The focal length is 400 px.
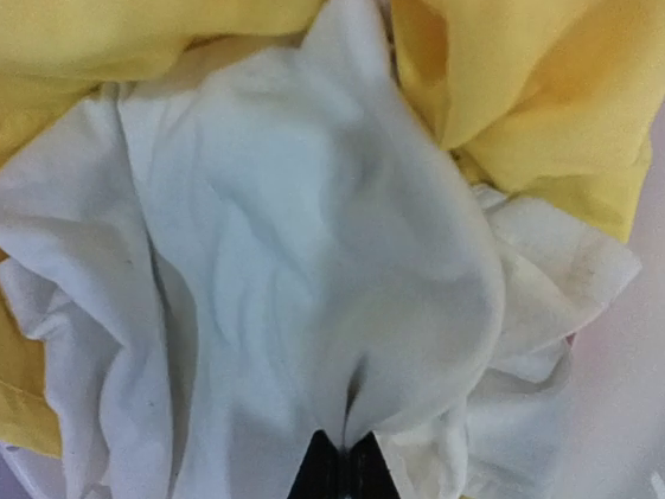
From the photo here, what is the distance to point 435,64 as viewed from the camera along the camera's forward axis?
7.7cm

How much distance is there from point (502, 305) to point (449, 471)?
0.060m

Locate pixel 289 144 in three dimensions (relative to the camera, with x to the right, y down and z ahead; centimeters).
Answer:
(-1.1, -2.7, 10.2)

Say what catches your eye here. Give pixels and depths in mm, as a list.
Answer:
- white T-shirt [299,269]: 110 mm

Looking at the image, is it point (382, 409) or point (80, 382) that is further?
point (80, 382)

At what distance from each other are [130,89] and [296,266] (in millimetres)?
96

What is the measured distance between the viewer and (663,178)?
96 mm

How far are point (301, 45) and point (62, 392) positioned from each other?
143 millimetres

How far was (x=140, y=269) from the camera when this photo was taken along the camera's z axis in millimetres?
132

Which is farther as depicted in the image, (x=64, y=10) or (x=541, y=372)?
(x=541, y=372)

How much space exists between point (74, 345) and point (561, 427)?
168 millimetres

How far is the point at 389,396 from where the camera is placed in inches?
3.53

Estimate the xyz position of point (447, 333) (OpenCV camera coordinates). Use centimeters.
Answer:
(2.6, 1.9, 8.7)

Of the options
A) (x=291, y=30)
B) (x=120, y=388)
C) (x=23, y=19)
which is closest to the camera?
(x=23, y=19)

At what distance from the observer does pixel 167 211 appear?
0.131 m

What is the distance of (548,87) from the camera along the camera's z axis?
0.066 metres

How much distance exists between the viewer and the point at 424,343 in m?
0.090

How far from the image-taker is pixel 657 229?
100 mm
